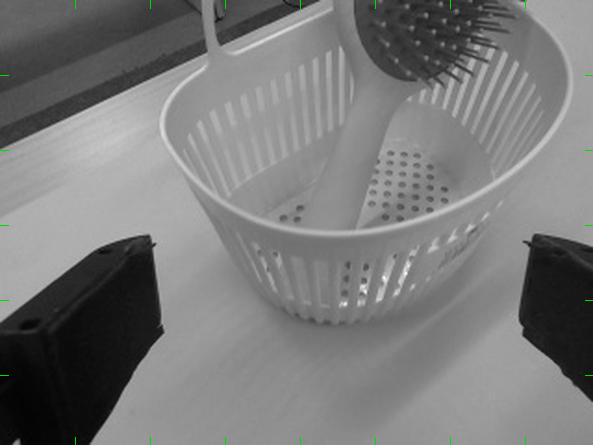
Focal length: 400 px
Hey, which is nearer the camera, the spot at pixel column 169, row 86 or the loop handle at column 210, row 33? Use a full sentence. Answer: The spot at pixel column 169, row 86 and the loop handle at column 210, row 33 differ in depth, and the closer of them is the loop handle at column 210, row 33.
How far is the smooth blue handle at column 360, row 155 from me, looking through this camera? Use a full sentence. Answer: Measured from the camera, the smooth blue handle at column 360, row 155 is 175 mm away.
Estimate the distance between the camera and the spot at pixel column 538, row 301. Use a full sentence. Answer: From the lens, the spot at pixel column 538, row 301 is about 75 mm away.
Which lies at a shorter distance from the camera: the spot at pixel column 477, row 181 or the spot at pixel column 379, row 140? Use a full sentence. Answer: Of the spot at pixel column 477, row 181 and the spot at pixel column 379, row 140, the camera is closer to the spot at pixel column 379, row 140.
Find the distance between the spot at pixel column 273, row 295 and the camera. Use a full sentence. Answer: Measured from the camera, the spot at pixel column 273, row 295 is 202 mm away.
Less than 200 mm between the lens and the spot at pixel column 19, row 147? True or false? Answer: False
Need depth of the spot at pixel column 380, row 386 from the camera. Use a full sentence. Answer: From where the picture was taken, the spot at pixel column 380, row 386 is about 192 mm away.
